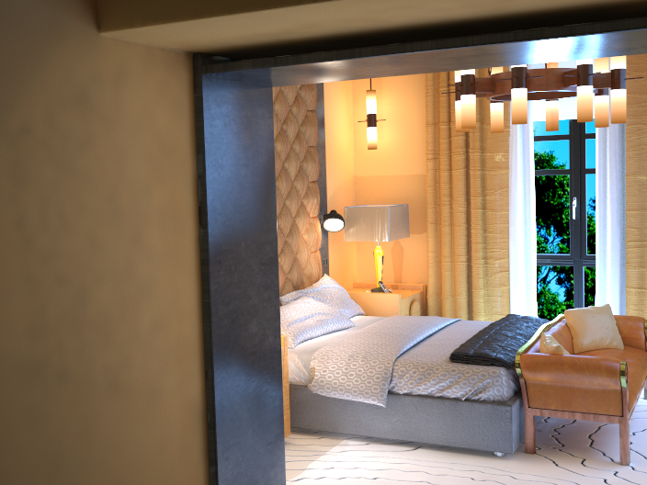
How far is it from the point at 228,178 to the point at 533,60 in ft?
4.43

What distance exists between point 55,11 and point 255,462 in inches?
84.0

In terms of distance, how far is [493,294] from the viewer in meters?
7.06

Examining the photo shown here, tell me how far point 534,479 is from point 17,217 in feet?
10.3

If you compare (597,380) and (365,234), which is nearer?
(597,380)

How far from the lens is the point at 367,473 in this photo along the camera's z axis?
459 centimetres

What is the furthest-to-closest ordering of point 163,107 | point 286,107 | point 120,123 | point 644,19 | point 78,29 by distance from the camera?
point 286,107, point 163,107, point 120,123, point 78,29, point 644,19

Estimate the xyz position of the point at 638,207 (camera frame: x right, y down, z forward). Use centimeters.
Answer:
(250, -28, 647)

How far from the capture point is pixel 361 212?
6.95 m

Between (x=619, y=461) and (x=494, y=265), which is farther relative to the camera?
(x=494, y=265)

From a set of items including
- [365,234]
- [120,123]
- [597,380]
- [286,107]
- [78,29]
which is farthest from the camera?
[365,234]

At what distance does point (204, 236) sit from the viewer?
3.38 m

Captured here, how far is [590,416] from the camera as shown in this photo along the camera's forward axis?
4.65 metres

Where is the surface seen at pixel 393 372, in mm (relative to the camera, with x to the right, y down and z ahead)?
(434, 802, 5027)

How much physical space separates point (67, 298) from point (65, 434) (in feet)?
1.48

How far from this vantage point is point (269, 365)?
12.6 feet

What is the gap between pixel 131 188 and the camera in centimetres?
301

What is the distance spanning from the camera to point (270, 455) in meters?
3.86

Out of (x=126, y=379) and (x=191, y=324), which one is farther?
(x=191, y=324)

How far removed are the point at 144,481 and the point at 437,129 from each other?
4.79 m

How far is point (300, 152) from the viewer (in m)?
6.56

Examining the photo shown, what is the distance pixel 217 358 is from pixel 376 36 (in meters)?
1.47

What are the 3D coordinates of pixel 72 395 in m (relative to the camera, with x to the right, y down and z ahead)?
(-0.84, 0.51, 2.74)
